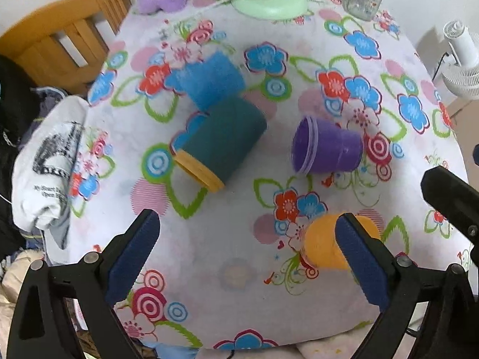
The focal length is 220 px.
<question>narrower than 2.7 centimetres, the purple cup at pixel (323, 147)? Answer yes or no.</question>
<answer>no</answer>
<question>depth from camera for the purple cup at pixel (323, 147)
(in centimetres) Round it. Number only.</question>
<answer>22</answer>
